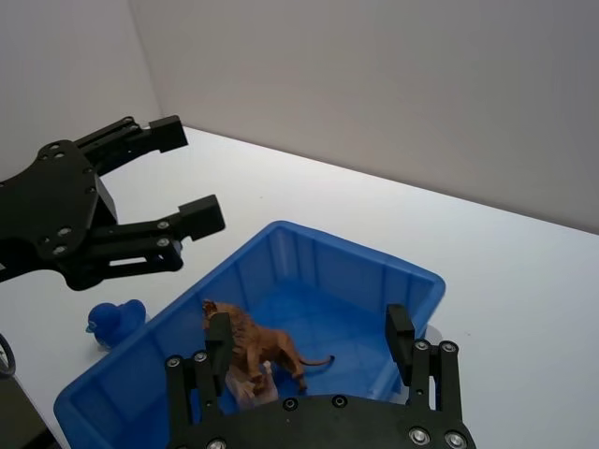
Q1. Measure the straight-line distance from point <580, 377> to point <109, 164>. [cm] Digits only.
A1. 38.1

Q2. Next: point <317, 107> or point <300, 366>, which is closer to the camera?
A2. point <300, 366>

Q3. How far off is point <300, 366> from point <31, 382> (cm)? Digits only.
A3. 26.0

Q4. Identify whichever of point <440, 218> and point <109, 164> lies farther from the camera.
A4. point <440, 218>

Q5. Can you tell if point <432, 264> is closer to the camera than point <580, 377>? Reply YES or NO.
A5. NO.

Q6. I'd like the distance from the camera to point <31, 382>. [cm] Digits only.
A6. 34.2

